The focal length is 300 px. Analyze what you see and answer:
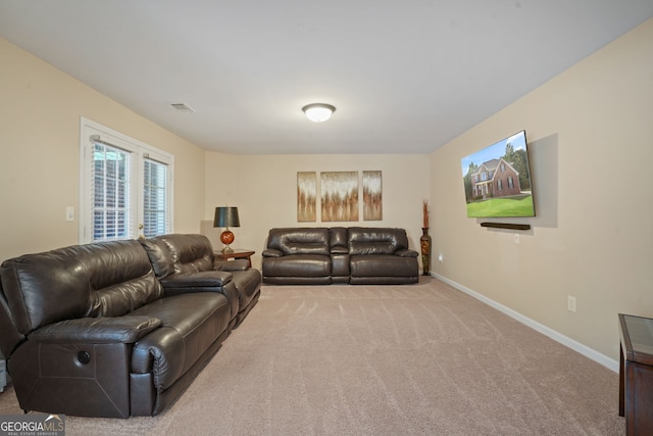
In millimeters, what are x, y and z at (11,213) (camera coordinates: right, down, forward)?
(-2302, -30, 2203)

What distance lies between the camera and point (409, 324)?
126 inches

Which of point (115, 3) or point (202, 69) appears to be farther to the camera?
point (202, 69)

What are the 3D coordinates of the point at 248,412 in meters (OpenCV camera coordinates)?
(-0.46, 1.14, 1.77)

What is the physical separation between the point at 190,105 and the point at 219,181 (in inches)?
99.6

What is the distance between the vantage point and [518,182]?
3037 mm

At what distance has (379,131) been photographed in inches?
175

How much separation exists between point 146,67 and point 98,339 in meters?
2.14

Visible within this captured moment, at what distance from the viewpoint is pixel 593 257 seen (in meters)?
2.39

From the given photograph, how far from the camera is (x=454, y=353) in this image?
2496 mm

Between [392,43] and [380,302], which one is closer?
[392,43]

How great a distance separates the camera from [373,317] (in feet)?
11.3

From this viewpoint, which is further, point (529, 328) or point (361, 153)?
point (361, 153)

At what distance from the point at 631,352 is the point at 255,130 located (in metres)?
4.24

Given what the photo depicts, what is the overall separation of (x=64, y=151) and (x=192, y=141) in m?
2.48

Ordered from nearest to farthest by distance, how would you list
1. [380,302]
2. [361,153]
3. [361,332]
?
[361,332] → [380,302] → [361,153]

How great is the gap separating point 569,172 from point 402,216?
11.6 feet

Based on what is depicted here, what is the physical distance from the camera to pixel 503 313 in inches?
138

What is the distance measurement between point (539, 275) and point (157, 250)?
3.78 metres

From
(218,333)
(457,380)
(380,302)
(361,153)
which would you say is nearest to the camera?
(457,380)

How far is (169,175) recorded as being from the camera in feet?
14.6

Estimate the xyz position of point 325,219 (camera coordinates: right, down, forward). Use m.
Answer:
(-0.01, 0.02, 6.05)

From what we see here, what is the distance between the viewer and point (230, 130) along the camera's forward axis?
4332 millimetres
